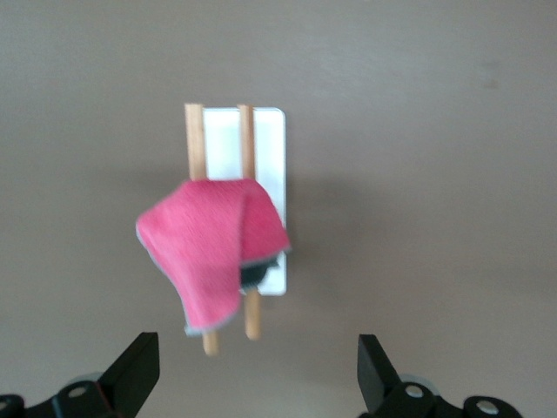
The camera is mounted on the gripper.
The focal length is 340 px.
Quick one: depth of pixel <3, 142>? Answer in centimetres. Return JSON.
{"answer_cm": 42.4}
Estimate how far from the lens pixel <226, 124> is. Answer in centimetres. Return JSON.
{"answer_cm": 40.0}
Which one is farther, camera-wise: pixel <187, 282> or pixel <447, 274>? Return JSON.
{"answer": "pixel <447, 274>"}
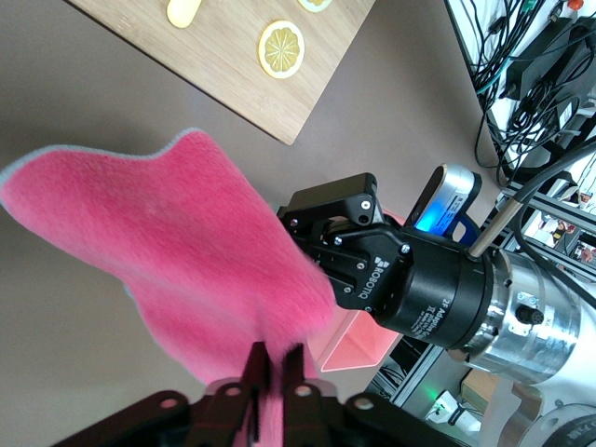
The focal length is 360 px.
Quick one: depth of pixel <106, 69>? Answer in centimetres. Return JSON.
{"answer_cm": 30.5}
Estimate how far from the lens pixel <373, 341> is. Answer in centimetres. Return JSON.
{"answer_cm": 82.0}
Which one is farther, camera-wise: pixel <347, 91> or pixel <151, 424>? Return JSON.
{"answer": "pixel <347, 91>"}
